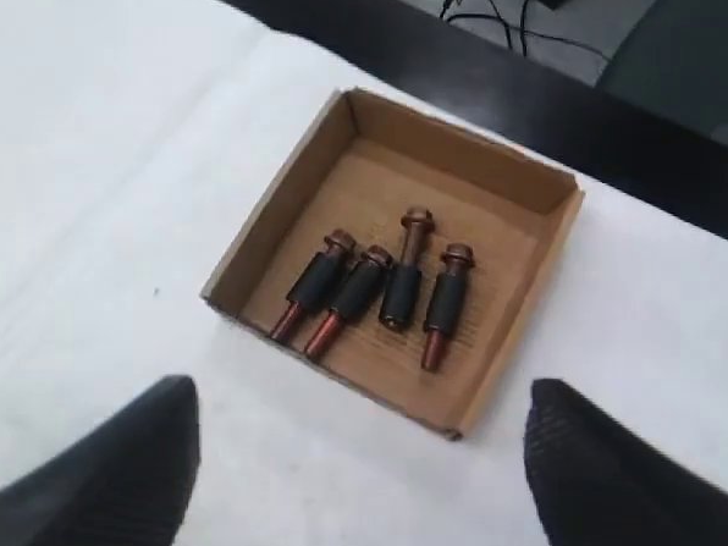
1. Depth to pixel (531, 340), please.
13.5 inches
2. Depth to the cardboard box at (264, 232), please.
13.6 inches
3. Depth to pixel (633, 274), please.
13.9 inches
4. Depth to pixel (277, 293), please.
14.1 inches
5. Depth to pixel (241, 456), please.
12.9 inches
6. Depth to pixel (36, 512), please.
2.8 inches
